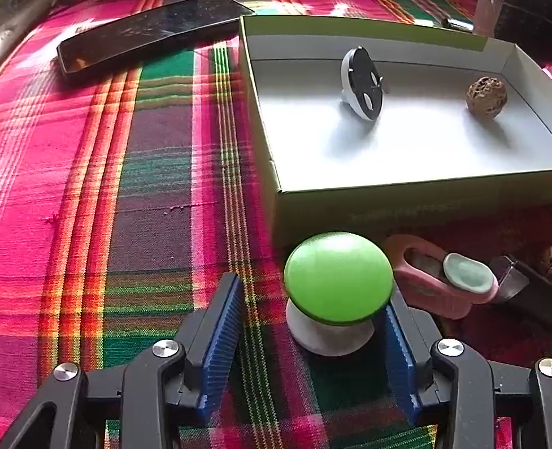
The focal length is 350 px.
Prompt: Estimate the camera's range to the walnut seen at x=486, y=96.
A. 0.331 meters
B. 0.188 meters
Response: B

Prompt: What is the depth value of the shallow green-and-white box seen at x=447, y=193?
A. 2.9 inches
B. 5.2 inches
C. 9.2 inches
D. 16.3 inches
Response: B

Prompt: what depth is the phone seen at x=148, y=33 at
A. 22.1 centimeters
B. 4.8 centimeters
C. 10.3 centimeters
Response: A

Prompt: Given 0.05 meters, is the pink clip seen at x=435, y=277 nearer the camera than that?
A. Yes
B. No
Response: B

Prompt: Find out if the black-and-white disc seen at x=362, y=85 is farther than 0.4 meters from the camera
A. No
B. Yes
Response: A

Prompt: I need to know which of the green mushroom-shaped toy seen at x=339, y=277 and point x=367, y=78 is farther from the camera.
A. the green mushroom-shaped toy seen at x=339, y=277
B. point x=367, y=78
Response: B

